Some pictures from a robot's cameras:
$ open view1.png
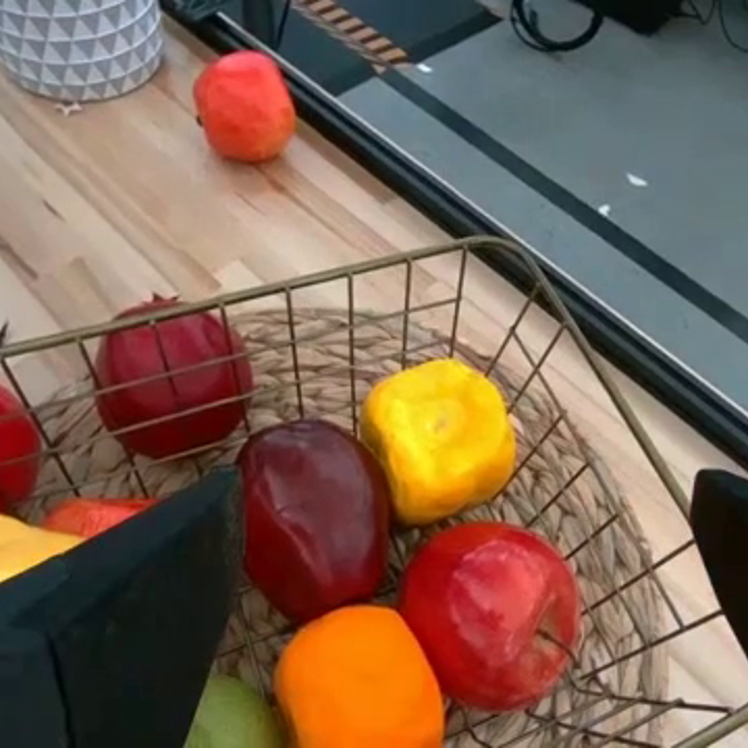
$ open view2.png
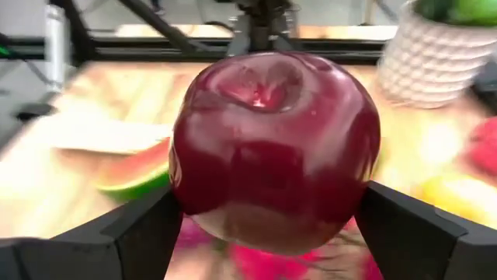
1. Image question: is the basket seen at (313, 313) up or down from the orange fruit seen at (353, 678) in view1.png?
up
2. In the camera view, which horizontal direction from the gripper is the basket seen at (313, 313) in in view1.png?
left
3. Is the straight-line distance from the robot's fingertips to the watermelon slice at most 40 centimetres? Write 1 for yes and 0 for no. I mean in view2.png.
1
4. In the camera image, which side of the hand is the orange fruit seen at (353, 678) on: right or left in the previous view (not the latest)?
left
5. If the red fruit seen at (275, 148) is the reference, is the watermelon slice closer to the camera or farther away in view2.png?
farther
